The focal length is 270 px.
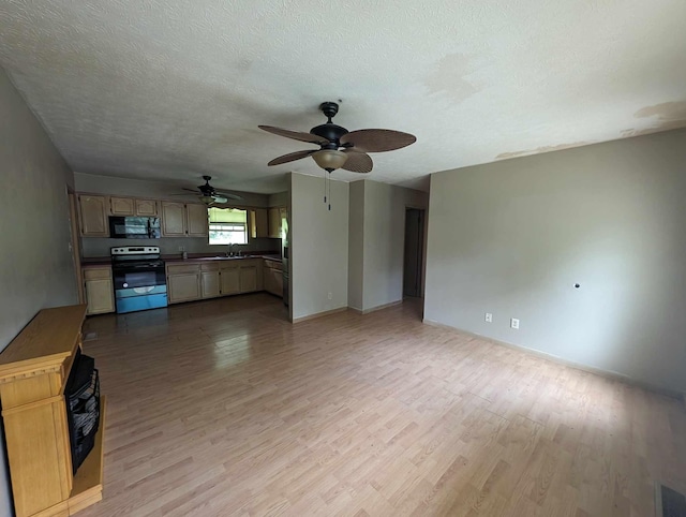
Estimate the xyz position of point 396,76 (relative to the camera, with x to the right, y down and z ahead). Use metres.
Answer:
(0.31, -1.07, 1.57)

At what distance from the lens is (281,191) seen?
247 inches

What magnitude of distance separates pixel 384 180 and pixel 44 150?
4.19m

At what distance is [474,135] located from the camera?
251 cm

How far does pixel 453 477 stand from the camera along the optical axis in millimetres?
1648

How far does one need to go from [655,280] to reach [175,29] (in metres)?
4.14

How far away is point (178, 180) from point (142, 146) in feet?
7.30

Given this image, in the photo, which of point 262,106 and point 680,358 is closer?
point 262,106

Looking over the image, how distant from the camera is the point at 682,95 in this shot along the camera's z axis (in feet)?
5.83

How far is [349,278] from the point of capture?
16.6ft

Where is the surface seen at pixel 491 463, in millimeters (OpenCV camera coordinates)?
(980, 1355, 1750)

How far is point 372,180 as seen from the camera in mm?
4715

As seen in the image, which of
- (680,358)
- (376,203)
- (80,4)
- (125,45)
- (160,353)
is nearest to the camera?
(80,4)

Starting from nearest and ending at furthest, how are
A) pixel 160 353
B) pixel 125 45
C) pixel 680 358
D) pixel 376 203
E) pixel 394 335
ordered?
pixel 125 45 < pixel 680 358 < pixel 160 353 < pixel 394 335 < pixel 376 203

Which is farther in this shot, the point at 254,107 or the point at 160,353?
the point at 160,353

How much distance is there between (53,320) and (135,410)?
3.21 feet

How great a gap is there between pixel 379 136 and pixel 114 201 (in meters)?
5.33

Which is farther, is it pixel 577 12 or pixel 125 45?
pixel 125 45

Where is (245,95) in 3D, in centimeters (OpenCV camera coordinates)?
(-66, -111, 181)

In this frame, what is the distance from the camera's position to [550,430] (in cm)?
204

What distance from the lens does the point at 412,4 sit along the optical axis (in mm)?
1081

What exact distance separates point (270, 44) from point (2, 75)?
5.16ft

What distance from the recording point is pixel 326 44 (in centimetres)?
131
